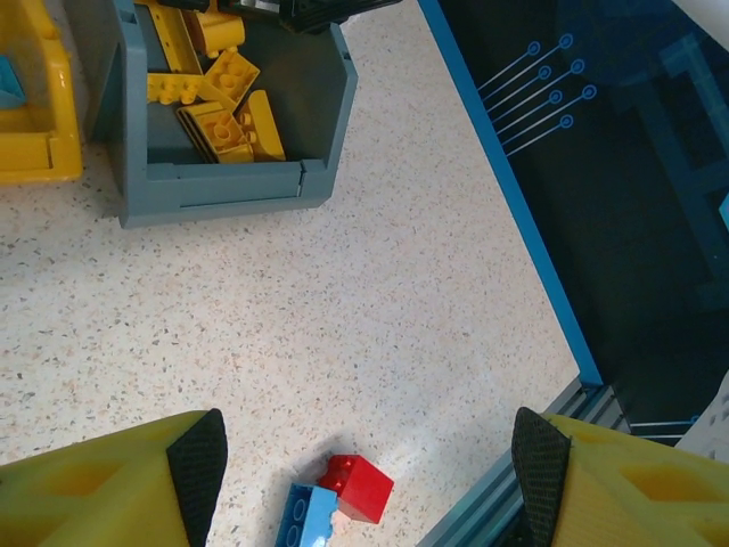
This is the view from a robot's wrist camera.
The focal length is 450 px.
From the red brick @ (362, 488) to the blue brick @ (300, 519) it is 48 mm.
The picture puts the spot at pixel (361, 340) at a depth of 389 mm.
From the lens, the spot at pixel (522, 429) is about 92 mm away.
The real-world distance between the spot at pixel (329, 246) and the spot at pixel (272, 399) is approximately 142 mm.
